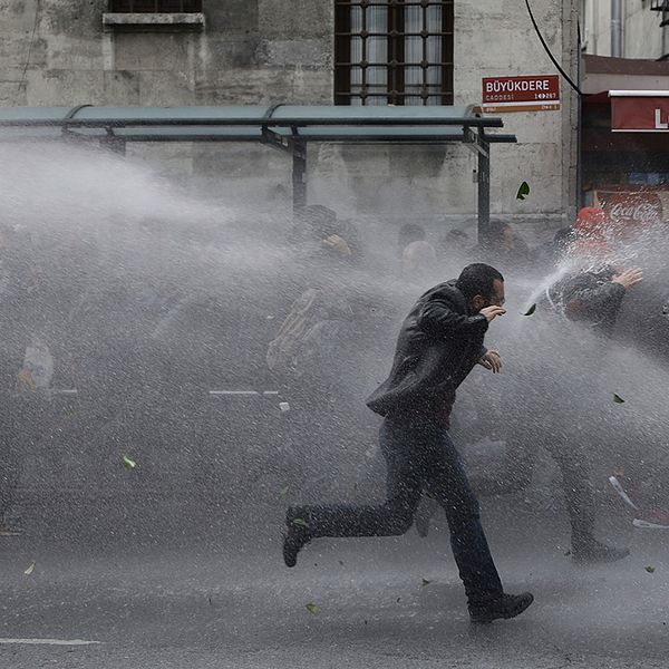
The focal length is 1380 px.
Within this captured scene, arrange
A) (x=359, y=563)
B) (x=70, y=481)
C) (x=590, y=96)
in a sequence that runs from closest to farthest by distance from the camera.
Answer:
(x=359, y=563), (x=70, y=481), (x=590, y=96)

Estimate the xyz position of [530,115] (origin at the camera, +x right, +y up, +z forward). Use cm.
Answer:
(206, 231, 1452)

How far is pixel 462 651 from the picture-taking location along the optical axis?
543cm

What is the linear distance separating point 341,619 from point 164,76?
32.5 ft

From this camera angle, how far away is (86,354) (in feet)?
28.4

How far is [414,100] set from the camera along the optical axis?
49.2 feet

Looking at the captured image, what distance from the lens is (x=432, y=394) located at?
611 centimetres

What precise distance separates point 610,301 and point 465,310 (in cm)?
117

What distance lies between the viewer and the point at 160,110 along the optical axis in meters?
10.1

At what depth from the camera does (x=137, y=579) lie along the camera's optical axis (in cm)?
661

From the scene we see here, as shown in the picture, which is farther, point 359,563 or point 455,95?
point 455,95

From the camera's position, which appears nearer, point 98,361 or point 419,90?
point 98,361

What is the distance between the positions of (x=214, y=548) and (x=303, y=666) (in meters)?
2.05

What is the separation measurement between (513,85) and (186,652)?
8174mm

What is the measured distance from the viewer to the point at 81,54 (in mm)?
14812

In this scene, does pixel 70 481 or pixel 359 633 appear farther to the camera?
pixel 70 481

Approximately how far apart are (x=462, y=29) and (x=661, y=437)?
24.7ft

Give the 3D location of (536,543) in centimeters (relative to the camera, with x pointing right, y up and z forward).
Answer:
(106, -110, 724)

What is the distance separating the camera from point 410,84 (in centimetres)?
1498

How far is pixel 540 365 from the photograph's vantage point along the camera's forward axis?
25.4ft

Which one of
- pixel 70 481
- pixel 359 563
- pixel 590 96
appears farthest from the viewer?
pixel 590 96

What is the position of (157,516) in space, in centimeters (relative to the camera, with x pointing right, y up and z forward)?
(-101, -104, 788)

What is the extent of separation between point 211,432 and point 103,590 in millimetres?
2415
